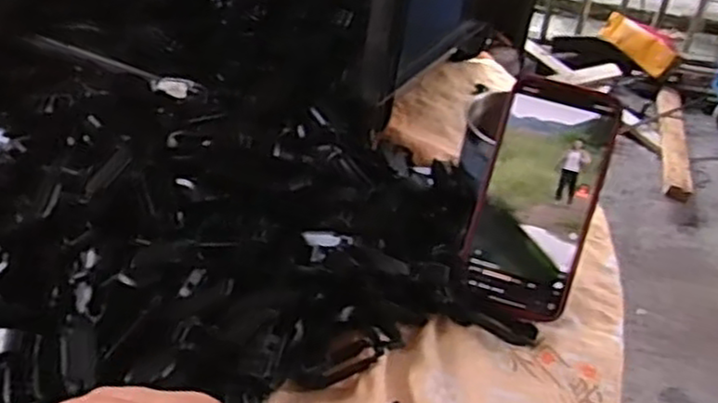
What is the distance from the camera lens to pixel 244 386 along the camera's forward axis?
407mm

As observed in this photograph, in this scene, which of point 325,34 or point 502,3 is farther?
point 502,3

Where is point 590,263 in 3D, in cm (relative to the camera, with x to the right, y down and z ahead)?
(18.1, 4.8, 57.2)

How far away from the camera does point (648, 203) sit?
210.2 centimetres

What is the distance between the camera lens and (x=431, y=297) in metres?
0.50

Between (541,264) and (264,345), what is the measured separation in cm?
20.4

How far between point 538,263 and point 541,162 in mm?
70

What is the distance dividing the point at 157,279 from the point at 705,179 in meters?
2.24

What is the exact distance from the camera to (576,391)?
46.5 cm

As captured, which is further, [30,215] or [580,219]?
[580,219]

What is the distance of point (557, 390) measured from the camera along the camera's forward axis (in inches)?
18.37

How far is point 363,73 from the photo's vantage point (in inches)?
21.74

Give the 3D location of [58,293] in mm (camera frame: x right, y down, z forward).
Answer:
(-176, 54, 426)

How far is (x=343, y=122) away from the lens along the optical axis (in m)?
0.56

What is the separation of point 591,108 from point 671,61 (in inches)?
89.36

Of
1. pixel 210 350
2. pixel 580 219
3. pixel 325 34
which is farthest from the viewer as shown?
pixel 325 34

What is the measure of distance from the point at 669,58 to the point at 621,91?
0.621ft

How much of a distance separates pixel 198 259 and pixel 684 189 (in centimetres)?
185.9

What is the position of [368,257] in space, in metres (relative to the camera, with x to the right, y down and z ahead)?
(0.006, 0.037, 0.482)

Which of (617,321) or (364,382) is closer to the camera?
(364,382)

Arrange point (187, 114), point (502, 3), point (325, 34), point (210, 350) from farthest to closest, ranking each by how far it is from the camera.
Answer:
point (502, 3), point (325, 34), point (187, 114), point (210, 350)

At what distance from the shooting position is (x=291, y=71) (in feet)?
1.94

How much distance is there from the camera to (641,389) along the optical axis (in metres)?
1.49
